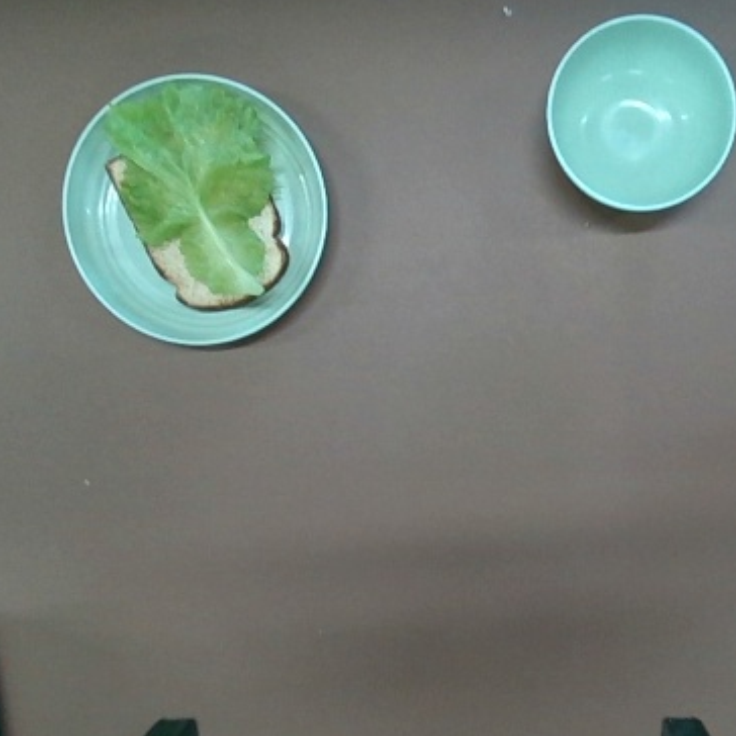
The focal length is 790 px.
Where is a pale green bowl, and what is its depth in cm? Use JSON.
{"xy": [644, 92], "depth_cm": 58.3}
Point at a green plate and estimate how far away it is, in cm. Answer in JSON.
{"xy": [114, 263], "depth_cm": 59.9}
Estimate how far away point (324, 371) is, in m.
0.620
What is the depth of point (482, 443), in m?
0.626
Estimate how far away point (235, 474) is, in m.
0.629
